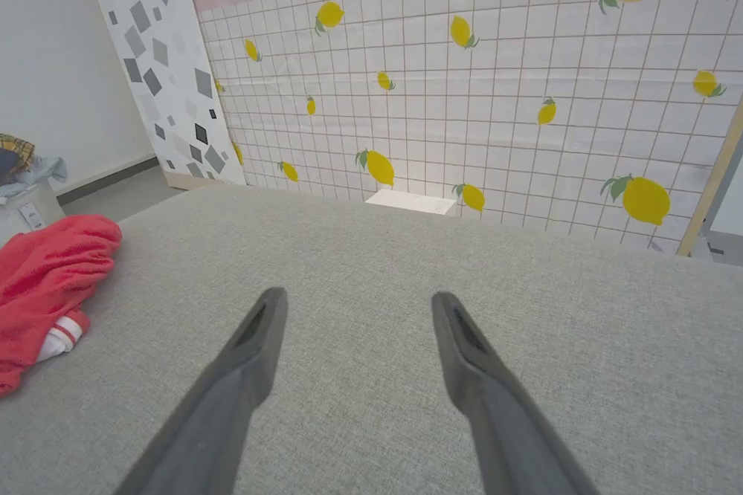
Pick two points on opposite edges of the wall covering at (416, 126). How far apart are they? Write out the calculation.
Real size: about 123.6 cm
Edge pixels: (228, 126), (728, 126)
Apparent size = 728 - 228 = 500 px
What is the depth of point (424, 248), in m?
0.340
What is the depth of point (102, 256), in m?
0.344
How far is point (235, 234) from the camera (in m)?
0.408
